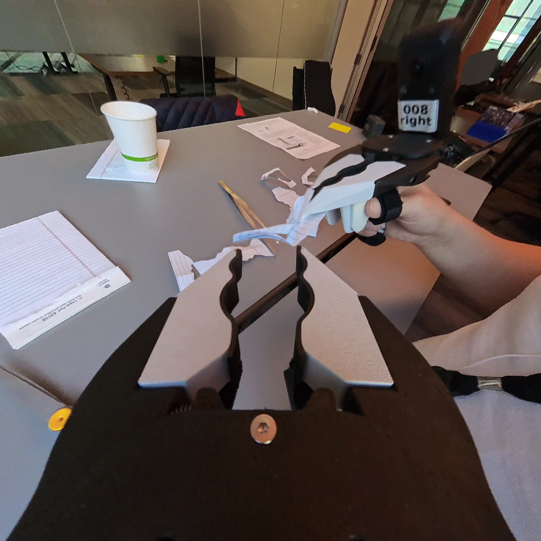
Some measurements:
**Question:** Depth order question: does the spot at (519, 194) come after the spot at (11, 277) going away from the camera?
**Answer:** yep

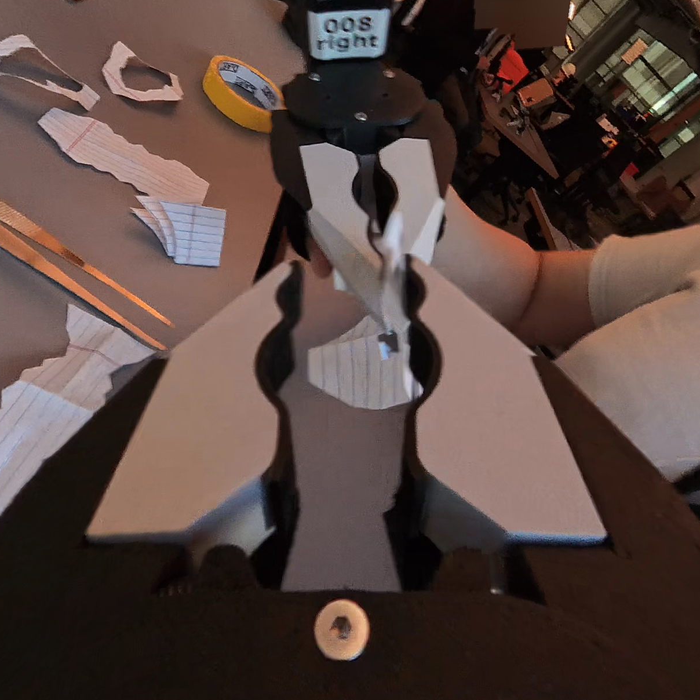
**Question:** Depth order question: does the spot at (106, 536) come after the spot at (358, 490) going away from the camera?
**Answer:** nope

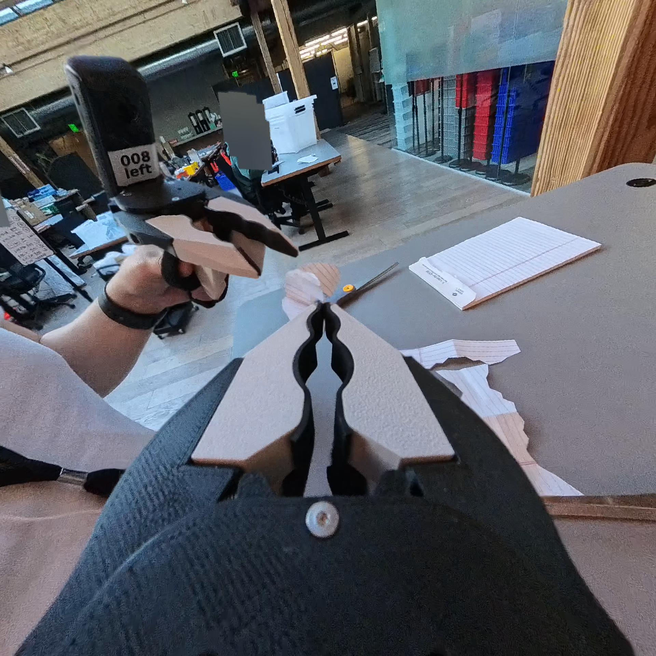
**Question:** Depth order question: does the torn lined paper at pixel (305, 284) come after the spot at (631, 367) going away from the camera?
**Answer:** nope

